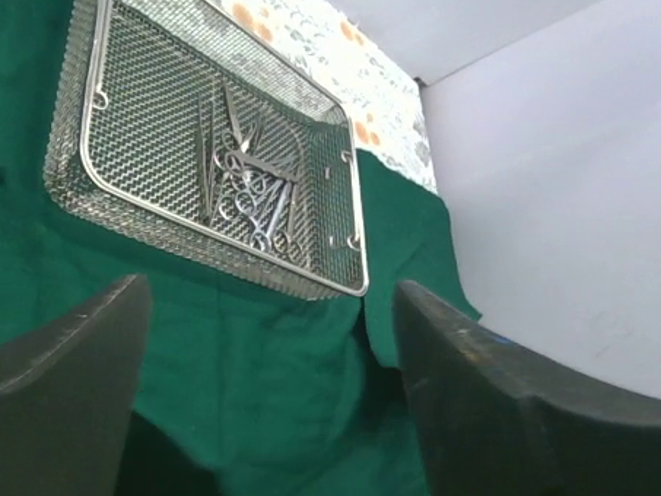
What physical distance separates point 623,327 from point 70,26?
2.711 ft

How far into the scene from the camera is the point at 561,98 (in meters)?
1.025

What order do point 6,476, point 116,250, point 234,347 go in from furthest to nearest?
point 234,347, point 116,250, point 6,476

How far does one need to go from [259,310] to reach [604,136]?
694mm

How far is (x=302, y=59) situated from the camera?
0.801 meters

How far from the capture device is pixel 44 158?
41.0cm

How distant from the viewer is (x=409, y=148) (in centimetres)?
101.5

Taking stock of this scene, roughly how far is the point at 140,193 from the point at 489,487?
17.44 inches

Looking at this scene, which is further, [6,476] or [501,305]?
[501,305]

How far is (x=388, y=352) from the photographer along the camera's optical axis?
2.324 ft

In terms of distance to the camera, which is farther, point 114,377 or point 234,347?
point 234,347

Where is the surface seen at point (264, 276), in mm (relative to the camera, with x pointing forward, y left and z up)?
(543, 63, -27)

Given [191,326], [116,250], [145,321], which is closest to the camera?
[145,321]

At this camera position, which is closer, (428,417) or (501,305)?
(428,417)

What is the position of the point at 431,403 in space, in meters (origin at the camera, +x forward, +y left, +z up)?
(0.114, -0.019, -0.030)

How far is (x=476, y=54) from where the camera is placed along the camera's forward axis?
3.719 ft

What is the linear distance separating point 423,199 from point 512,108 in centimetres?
26.2

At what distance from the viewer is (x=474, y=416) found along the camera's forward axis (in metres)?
0.090

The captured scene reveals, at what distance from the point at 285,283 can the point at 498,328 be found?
540 millimetres

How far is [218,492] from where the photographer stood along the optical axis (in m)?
0.465

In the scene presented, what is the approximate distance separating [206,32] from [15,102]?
228mm

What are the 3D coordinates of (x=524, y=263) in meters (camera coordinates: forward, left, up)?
(0.986, -0.320, -0.024)

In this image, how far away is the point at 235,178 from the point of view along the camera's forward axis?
0.583m
